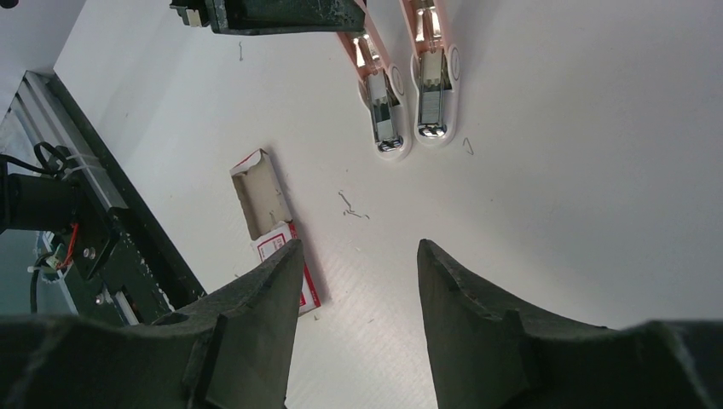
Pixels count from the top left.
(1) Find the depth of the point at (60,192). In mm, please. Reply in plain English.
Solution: The distance between the lens and the point at (60,192) is 419 millimetres.
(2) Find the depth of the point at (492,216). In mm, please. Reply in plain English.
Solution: The distance between the lens and the point at (492,216) is 227 millimetres.
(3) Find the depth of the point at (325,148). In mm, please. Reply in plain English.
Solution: The distance between the lens and the point at (325,148) is 294 millimetres.
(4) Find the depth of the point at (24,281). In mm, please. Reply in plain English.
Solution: The distance between the lens and the point at (24,281) is 486 millimetres.
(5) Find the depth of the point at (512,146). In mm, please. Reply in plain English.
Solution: The distance between the lens and the point at (512,146) is 227 millimetres.
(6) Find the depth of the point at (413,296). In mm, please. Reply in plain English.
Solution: The distance between the lens and the point at (413,296) is 244 millimetres.
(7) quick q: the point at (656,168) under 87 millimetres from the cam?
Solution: No
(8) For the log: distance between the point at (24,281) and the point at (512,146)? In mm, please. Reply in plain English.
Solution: Measured point to point, the point at (24,281) and the point at (512,146) are 622 millimetres apart.
